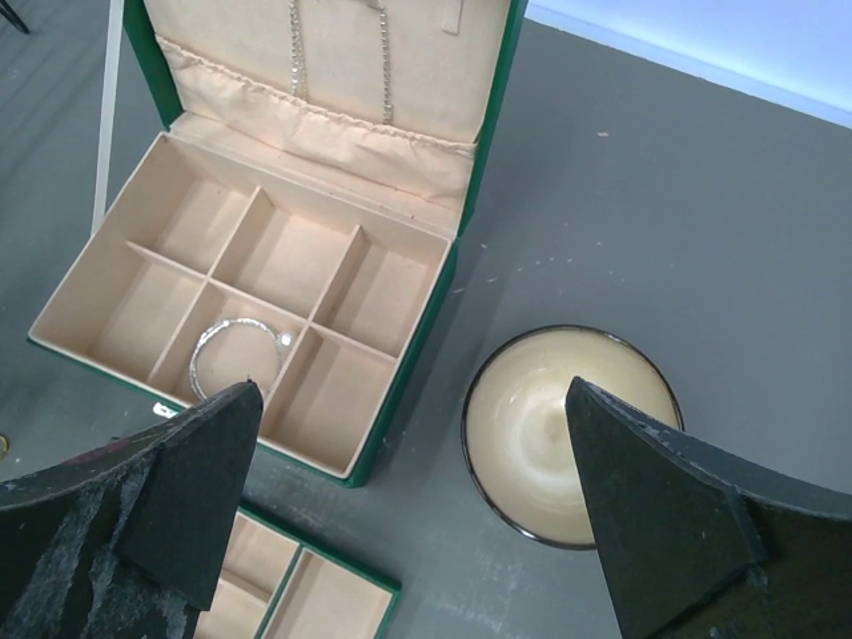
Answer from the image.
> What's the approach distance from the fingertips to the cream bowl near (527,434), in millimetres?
89 mm
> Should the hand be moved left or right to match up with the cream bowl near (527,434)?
right
